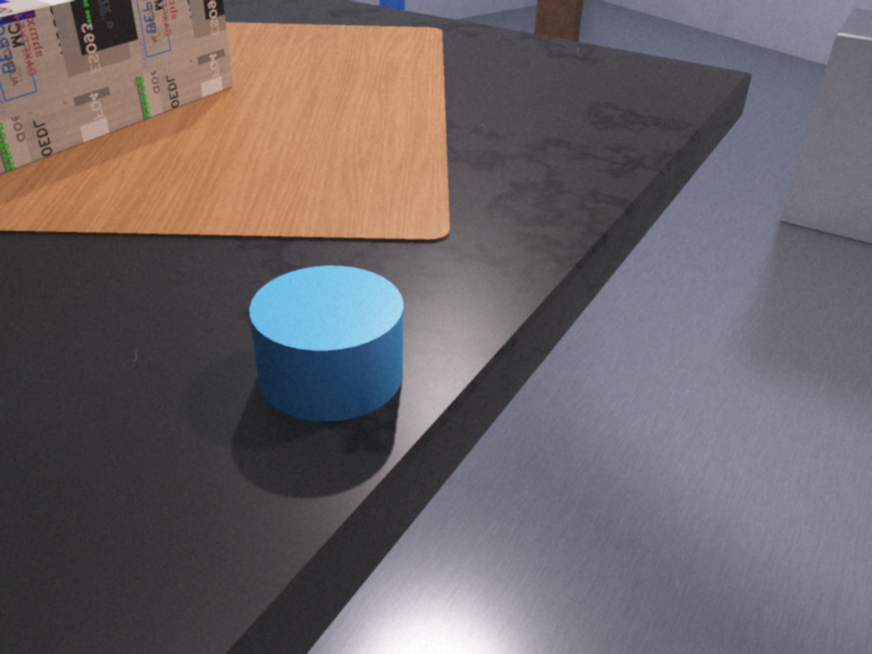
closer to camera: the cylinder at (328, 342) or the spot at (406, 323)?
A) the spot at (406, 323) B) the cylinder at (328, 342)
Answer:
B
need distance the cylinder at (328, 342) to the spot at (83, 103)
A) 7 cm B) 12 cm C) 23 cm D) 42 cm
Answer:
C
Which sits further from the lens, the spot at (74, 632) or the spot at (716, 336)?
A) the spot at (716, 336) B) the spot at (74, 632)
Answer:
A
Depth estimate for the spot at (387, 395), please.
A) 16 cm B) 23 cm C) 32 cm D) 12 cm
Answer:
B
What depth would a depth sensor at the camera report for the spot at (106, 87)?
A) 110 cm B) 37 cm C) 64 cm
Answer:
B
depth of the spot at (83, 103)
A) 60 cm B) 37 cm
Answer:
B
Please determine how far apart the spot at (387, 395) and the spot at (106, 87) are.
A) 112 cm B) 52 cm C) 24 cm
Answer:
C
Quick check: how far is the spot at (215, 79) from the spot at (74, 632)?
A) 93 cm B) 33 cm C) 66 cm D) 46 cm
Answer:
B
